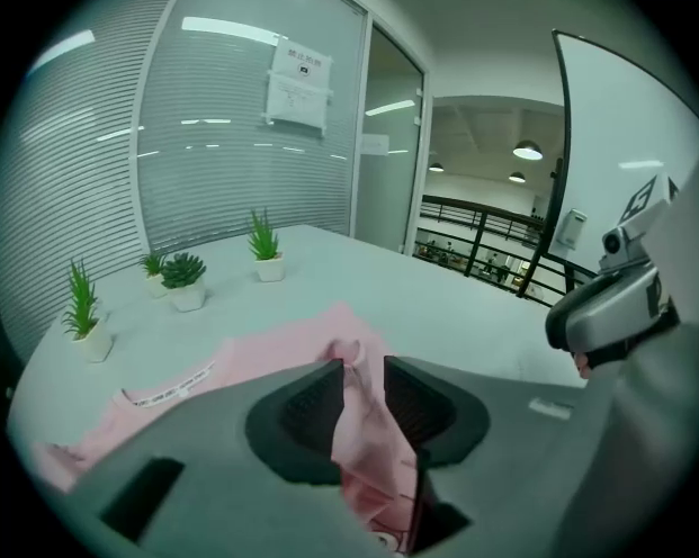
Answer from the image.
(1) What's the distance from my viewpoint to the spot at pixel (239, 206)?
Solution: 63.9 centimetres
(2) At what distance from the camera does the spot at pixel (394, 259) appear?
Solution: 43.3 centimetres
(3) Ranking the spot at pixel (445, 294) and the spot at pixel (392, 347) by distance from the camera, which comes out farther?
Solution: the spot at pixel (445, 294)
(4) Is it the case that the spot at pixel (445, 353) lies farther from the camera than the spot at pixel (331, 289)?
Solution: no
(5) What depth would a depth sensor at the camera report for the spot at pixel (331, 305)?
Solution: 25.5 centimetres
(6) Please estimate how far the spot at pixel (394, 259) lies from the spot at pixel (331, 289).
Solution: 21.6 centimetres
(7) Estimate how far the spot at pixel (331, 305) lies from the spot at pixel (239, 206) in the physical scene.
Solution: 69.3 centimetres
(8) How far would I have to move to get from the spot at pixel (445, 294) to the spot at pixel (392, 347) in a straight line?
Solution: 17.3 centimetres
